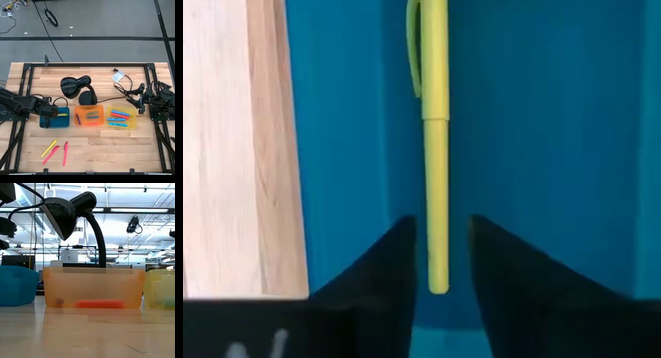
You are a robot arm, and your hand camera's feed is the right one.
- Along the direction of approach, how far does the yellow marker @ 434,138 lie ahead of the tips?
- 3.1 centimeters forward.
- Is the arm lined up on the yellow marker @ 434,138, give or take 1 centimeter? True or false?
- False
